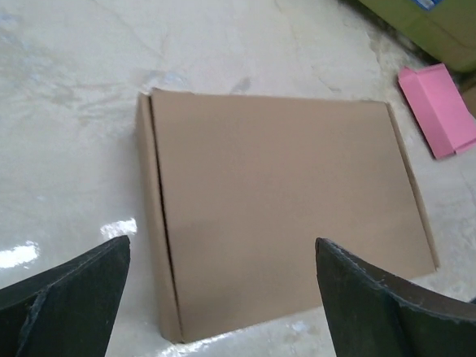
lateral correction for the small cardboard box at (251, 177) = right
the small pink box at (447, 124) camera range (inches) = 17.2
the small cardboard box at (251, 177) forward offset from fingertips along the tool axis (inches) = 3.7
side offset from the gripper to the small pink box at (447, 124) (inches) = 11.8 right
